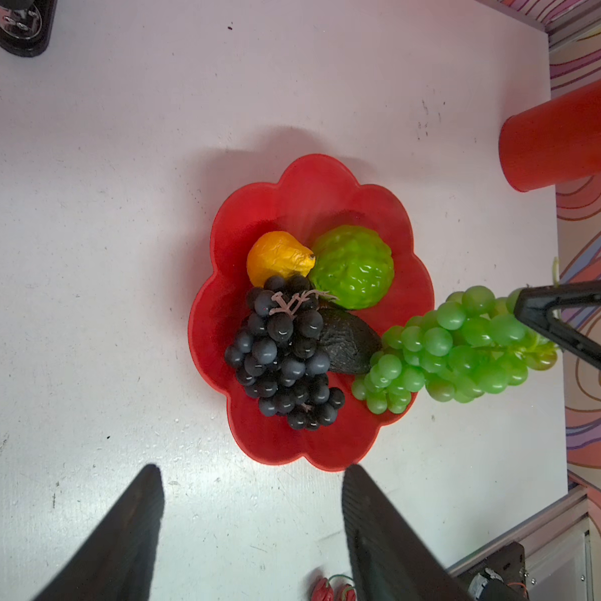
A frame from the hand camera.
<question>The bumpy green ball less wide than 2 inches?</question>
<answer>Nope.</answer>
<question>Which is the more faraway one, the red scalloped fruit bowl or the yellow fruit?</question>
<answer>red scalloped fruit bowl</answer>
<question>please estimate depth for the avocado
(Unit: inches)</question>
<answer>11.4</answer>
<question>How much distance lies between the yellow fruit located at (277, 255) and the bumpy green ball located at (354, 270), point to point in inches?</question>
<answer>2.7</answer>
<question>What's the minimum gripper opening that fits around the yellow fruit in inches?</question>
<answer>2.1</answer>
